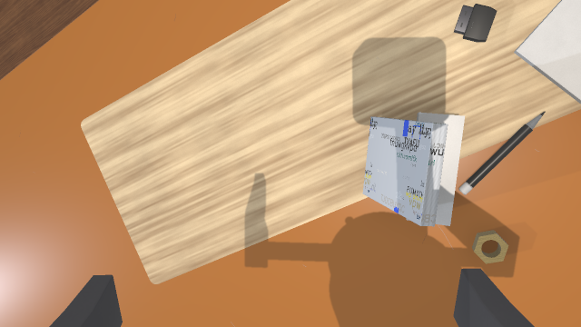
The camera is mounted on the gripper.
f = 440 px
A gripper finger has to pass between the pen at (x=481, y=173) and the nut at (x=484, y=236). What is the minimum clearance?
1.5 inches
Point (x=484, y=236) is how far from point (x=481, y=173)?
2.2 inches
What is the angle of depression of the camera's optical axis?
74 deg
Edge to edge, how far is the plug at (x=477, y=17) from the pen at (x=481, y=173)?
3.1 inches
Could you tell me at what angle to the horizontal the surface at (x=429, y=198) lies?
27 deg
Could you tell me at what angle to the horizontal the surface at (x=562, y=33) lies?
0 deg
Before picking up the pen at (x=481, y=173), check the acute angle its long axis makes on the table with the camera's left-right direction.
49 deg
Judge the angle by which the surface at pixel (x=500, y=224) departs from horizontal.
0 deg
